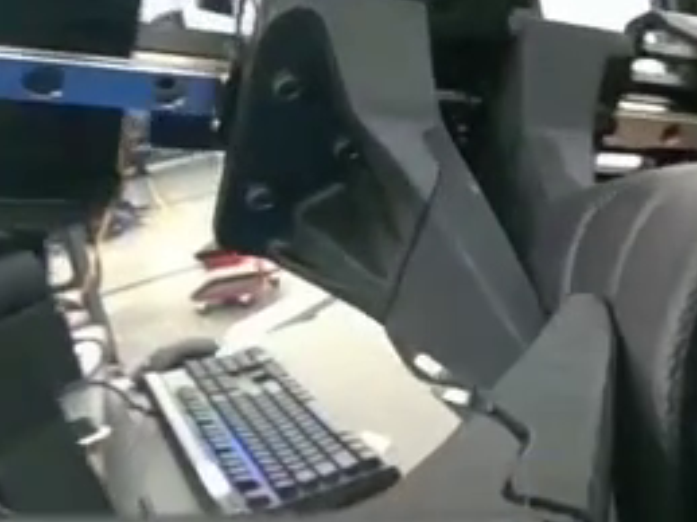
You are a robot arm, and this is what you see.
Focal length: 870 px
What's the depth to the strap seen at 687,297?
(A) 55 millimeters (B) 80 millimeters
B
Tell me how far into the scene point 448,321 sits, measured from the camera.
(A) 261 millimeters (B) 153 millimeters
B
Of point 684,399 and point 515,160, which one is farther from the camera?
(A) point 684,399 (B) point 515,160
B
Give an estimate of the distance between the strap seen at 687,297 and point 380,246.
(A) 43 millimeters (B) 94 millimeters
B
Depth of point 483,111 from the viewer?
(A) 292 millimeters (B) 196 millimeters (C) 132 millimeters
B
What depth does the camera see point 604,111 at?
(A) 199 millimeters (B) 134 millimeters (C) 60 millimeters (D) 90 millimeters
A
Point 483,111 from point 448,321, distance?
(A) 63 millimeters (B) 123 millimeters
A
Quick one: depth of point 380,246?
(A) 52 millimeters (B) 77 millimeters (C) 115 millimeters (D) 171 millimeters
D
